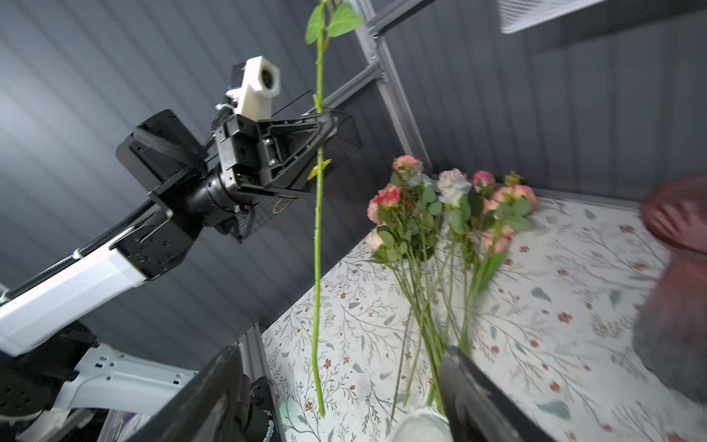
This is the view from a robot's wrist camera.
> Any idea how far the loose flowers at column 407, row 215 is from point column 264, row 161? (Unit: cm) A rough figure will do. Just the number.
49
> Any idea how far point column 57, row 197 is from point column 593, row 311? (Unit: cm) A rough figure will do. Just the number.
98
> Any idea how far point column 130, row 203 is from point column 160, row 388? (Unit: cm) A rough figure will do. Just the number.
39
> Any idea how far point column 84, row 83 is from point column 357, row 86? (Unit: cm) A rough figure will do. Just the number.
61
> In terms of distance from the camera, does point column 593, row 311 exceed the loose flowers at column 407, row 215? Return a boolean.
false
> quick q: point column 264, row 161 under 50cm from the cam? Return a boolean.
true
